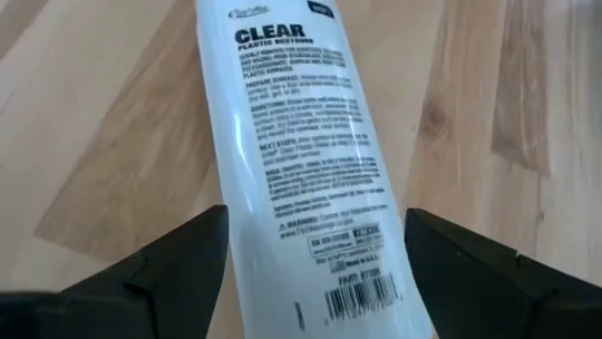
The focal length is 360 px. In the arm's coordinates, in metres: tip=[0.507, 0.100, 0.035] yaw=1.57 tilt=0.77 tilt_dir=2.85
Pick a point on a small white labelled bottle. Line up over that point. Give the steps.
Small white labelled bottle: pixel (310, 158)
Spot straight below the gripper: (309, 227)
Error right in the image ≈ 0.001 m
Error up in the image ≈ 0.024 m
Image right, in the arm's axes = (cos(yaw), sin(yaw)) = (cos(1.57), sin(1.57)) = (0.001, 1.000)
Image up, in the arm's axes = (-sin(yaw), cos(yaw)) = (-1.000, 0.001)
Move = error right × image right + error up × image up = 0.001 × (0.001, 1.000) + 0.024 × (-1.000, 0.001) = (-0.024, 0.001) m
Target = tip + move = (0.507, 0.100) + (-0.024, 0.001) = (0.483, 0.101) m
Length of the move = √((-0.024)² + 0.001²) = 0.024 m
Lined up before moving (within 0.02 m)? 0.024 ≥ 0.02, so no
